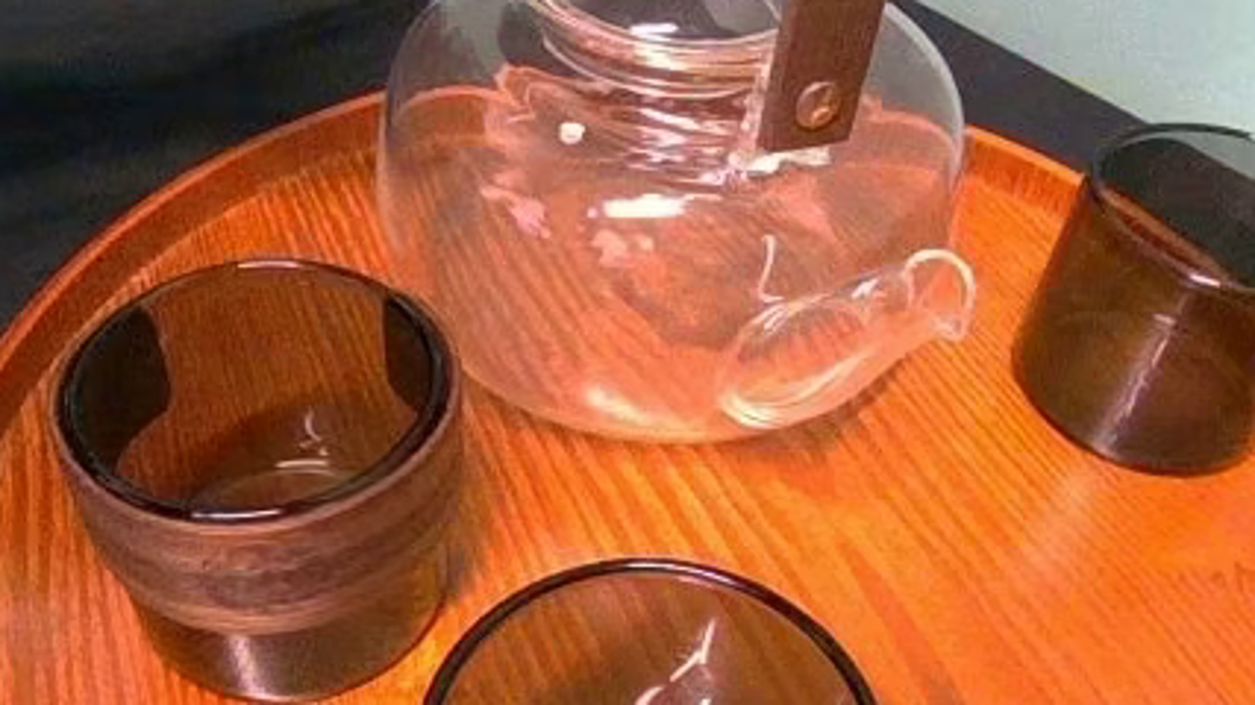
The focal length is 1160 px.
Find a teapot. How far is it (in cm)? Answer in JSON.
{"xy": [674, 142], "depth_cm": 23.7}
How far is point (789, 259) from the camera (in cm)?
24.3
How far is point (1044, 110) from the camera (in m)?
0.420
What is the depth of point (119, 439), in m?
0.221
